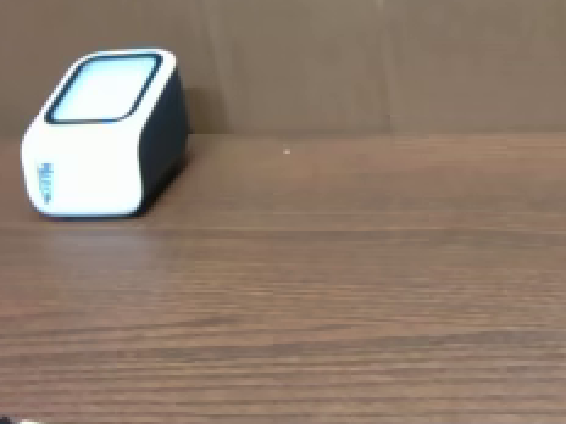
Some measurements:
The spot at (230, 91) appears at a camera distance of 697 millimeters.
The spot at (50, 81) appears at a camera distance of 764 millimeters.
The spot at (376, 188) appears at a camera distance of 567 millimeters.
The spot at (542, 193) appears at a camera distance of 520 millimeters.
